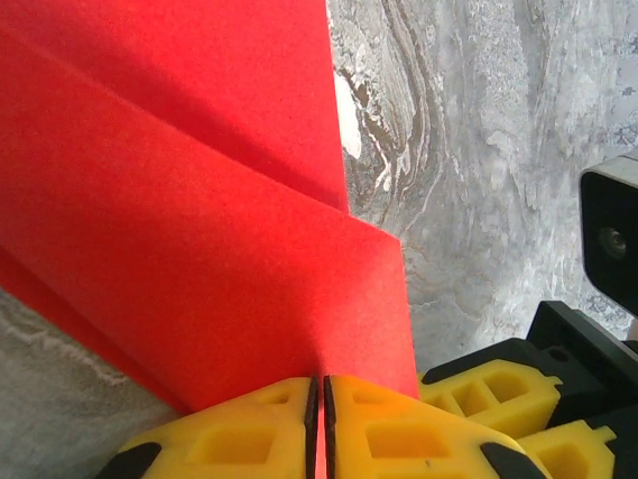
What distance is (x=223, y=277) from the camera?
0.07 metres

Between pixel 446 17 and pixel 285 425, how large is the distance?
12.6 cm

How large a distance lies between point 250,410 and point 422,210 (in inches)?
3.57

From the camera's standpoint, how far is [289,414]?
72 mm

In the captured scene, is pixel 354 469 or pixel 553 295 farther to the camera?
pixel 553 295

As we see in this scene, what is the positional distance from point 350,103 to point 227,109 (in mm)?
38

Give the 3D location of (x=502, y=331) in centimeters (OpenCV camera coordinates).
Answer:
(10.9, 5.4, 26.1)

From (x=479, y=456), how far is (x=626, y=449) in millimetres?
76

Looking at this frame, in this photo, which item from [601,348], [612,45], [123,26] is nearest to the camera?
[123,26]

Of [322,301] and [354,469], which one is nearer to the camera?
[354,469]

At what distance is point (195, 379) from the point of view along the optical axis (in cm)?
7.4

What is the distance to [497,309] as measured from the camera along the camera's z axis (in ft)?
0.79

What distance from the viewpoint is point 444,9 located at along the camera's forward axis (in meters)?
0.13

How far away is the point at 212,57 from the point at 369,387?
0.06 m

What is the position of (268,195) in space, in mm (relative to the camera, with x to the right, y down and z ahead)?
(-9, -8, 78)

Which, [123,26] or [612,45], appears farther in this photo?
[612,45]

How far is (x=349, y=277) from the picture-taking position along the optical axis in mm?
96

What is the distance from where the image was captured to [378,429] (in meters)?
0.07

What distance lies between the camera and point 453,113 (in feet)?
0.49

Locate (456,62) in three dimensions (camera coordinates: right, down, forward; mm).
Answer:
(46, -59, 147)

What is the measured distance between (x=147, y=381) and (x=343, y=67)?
0.07m

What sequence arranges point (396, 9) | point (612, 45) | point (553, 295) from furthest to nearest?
1. point (612, 45)
2. point (553, 295)
3. point (396, 9)

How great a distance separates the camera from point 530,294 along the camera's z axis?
0.31 m
